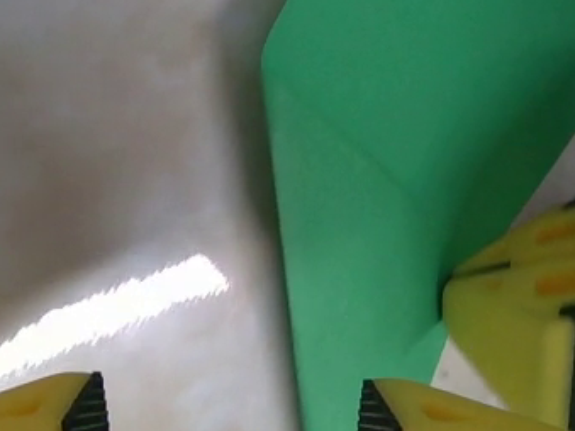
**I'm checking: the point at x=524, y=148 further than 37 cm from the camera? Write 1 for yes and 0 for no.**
0

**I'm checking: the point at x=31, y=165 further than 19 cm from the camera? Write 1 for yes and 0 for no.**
0

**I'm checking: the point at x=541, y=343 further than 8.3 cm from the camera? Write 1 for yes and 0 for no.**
1

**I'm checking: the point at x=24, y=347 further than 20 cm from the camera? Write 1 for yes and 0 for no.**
0

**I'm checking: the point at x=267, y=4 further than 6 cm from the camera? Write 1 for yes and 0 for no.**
1

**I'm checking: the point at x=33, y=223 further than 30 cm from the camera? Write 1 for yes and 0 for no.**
0

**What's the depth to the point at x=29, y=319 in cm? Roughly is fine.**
11 cm

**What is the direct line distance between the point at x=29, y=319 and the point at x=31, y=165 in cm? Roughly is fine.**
3 cm

